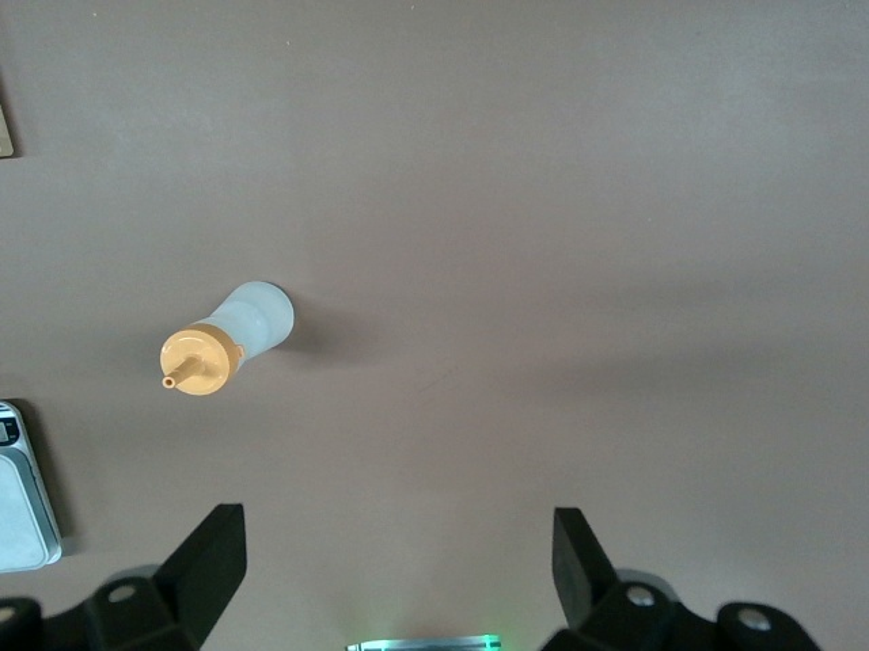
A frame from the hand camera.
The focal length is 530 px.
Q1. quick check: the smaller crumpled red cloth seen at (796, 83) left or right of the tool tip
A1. There isn't a smaller crumpled red cloth in this view.

